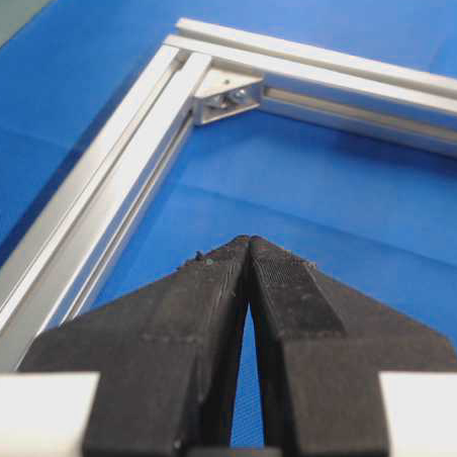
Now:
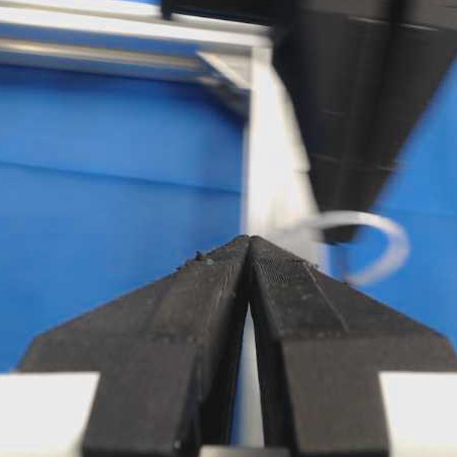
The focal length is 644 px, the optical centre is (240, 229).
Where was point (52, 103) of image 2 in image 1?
[440, 191]
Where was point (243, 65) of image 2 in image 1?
out of view
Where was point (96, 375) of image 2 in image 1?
on the gripper
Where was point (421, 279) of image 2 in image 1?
out of view
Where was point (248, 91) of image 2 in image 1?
out of view
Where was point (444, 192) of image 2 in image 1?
out of view
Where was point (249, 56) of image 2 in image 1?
out of view
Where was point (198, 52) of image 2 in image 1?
out of view
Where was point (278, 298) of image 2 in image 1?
on the gripper
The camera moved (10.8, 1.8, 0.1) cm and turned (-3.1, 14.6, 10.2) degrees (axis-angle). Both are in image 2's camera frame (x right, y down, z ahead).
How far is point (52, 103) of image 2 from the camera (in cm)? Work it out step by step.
Match in image 1: (440, 191)
Lens distortion: small
Without the rotation = (440, 191) rotated by (3.1, -14.6, -10.2) degrees = (259, 139)
Disparity in x = 259 − 52 = 207 px
Pixels from centre = 259 − 240 = 19 px
Depth = (focal length × move right − pixels from centre × move ahead) ÷ disparity = (644 × 10.8 − 19 × 0.1) ÷ 207 = (6955.2 − 1.9) ÷ 207 = 6953.3 ÷ 207 = 33.6 cm
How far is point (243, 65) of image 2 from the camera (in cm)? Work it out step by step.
Match in image 1: out of view, so can't triangulate
Depth ≈ 33.8 cm
